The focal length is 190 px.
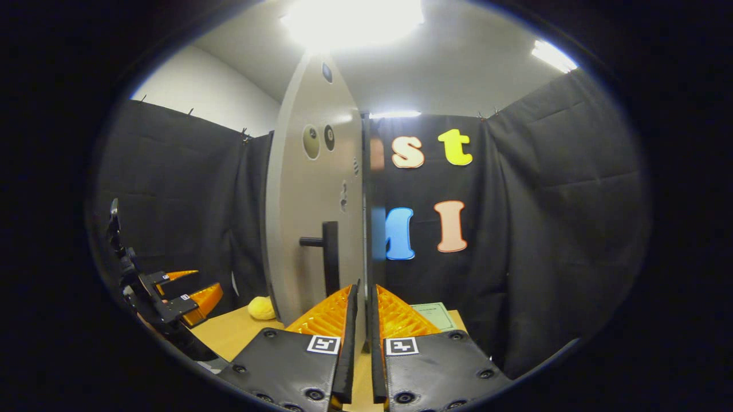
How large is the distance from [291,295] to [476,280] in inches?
37.09

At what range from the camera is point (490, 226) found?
0.759m

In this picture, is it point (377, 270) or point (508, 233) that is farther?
point (508, 233)

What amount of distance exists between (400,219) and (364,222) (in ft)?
1.431

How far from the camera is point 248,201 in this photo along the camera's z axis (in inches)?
32.51

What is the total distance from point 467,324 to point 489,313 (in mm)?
147

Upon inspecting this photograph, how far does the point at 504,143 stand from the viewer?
0.702 meters

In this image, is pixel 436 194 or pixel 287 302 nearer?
pixel 287 302

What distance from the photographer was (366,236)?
1.470 ft

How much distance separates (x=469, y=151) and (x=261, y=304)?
1348 mm

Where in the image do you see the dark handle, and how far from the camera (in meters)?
[328,252], 0.145 meters

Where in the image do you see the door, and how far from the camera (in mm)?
[312,229], 179 mm

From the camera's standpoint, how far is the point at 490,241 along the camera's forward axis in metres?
0.747

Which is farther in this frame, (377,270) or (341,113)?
(377,270)

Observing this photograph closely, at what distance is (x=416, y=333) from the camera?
0.069 m

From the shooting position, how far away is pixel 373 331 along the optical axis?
7.2 centimetres

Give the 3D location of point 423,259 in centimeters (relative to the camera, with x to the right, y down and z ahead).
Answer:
(27.3, 27.0, 81.6)

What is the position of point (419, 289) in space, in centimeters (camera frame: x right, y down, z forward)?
(26.1, 44.6, 79.8)

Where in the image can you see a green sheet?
(433, 313)

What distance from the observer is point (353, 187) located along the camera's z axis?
0.368 meters
